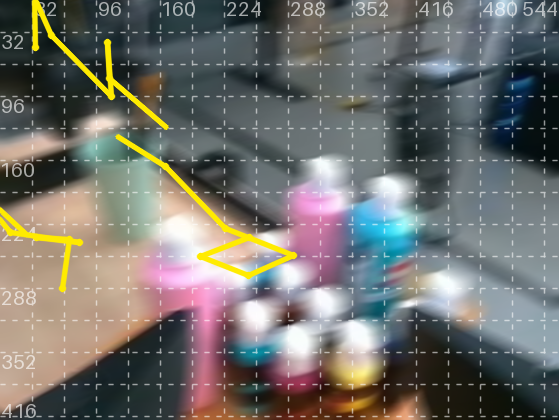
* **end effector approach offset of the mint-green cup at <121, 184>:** 387 mm.
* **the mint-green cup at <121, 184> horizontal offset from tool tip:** Left by 158 mm.
